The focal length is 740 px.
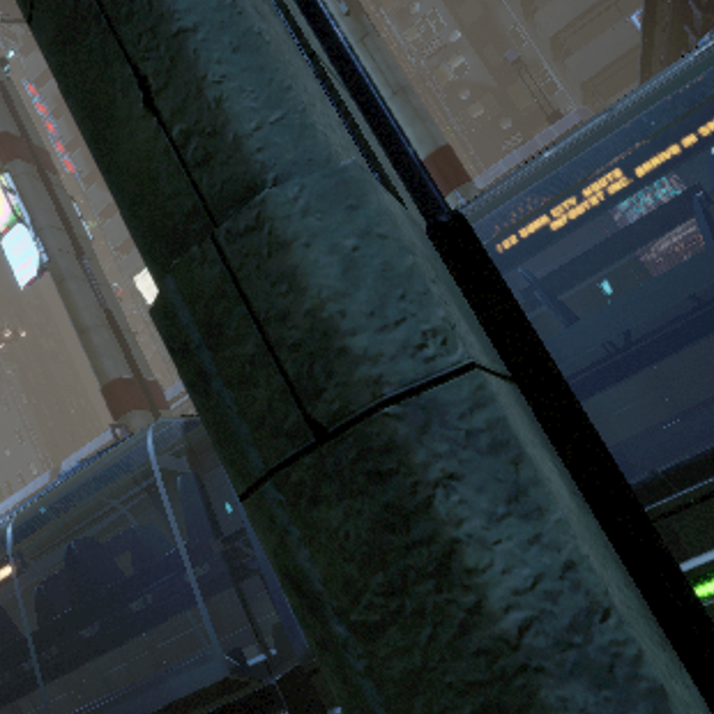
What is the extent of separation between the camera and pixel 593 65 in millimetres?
39457

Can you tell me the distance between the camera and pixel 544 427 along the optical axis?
2.63 m

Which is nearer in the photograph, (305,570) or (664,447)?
(305,570)

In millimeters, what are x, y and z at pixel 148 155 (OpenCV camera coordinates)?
(-619, -582, 2152)

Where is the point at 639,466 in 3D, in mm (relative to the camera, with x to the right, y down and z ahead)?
(2029, 832, 5667)

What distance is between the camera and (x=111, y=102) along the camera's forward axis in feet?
7.25

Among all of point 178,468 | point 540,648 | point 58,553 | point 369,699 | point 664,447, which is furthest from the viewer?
point 58,553

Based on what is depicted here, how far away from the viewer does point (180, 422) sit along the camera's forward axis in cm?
797

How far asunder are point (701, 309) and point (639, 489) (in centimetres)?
253

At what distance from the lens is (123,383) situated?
2053cm

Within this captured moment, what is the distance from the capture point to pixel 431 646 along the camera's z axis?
1.71 meters

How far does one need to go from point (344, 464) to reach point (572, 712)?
748 mm

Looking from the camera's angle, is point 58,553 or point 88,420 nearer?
point 58,553

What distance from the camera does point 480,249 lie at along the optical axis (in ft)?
9.20

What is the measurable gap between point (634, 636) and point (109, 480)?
7.89 meters

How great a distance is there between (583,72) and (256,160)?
41.3 metres

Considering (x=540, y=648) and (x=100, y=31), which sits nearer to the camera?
(x=540, y=648)

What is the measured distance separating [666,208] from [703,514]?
364cm

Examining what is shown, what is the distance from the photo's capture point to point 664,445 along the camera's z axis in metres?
5.63

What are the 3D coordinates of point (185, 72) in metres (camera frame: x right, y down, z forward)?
(-0.50, -0.80, 2.13)

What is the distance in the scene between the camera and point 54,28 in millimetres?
2345

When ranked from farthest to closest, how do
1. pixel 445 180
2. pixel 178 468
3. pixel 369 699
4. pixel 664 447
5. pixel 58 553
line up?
pixel 58 553 > pixel 178 468 > pixel 445 180 > pixel 664 447 > pixel 369 699

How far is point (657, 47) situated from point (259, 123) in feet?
84.4
